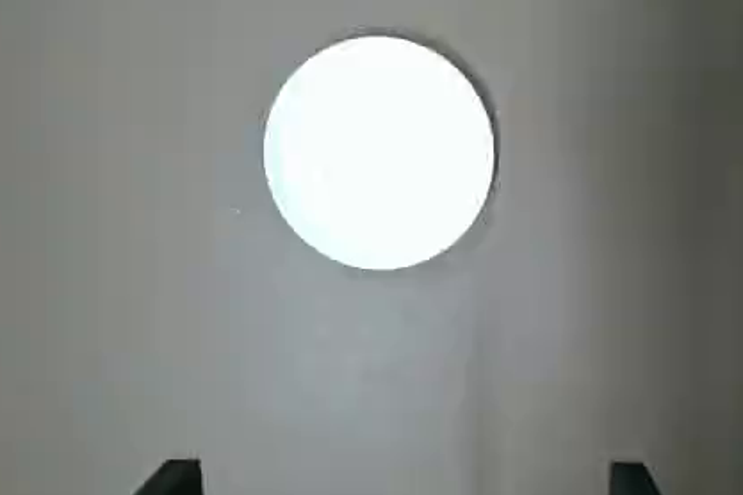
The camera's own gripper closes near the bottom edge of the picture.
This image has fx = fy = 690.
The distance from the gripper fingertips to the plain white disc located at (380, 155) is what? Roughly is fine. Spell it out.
Forty-three centimetres.
